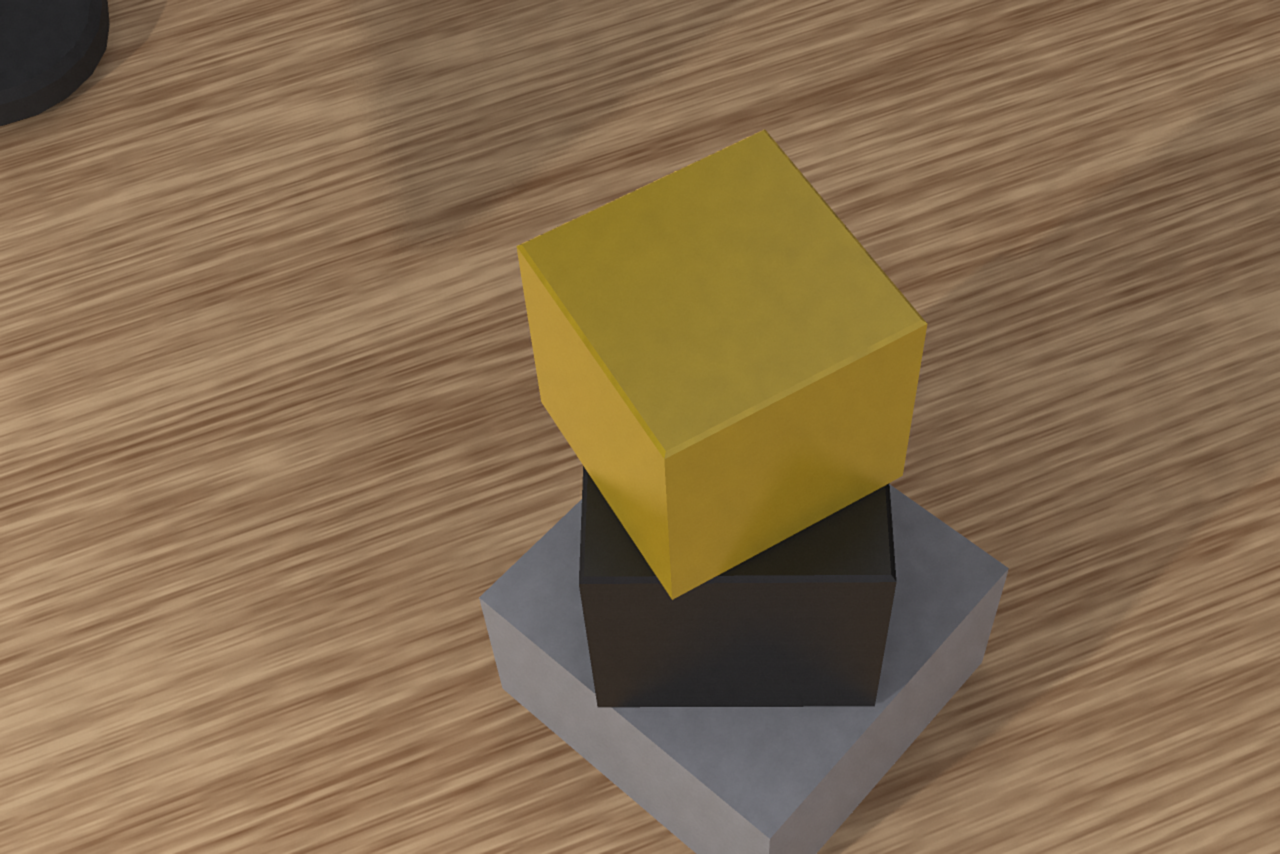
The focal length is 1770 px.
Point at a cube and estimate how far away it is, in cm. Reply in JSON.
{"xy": [722, 358], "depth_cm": 21.3}
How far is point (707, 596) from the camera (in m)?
0.243
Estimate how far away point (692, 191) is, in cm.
22.8
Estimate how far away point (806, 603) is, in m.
0.244
